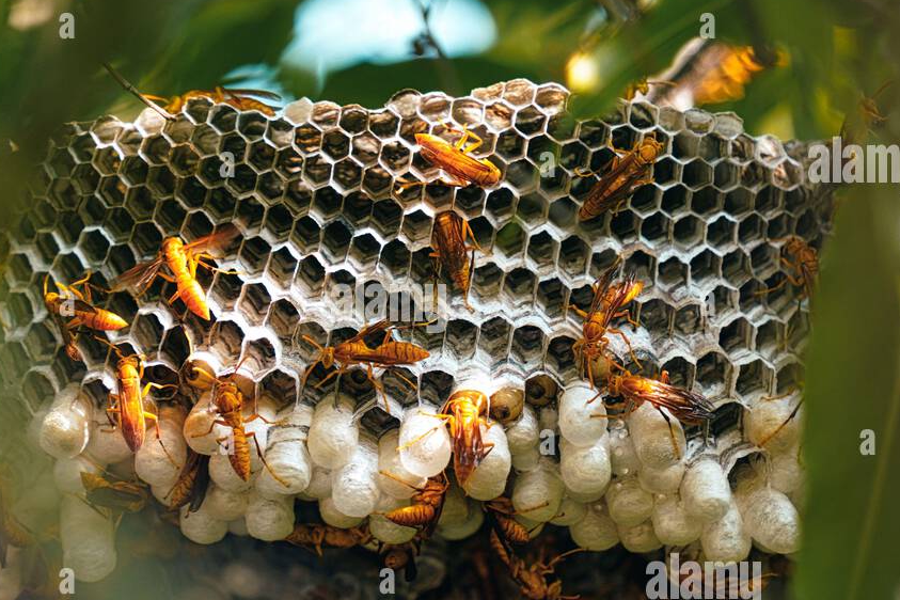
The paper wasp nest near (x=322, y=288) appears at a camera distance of 20.8 centimeters.
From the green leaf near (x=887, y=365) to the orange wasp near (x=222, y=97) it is 12.1 centimeters.
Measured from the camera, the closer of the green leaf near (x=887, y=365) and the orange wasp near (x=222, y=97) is the green leaf.
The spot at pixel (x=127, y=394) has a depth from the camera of 20.3 centimeters.
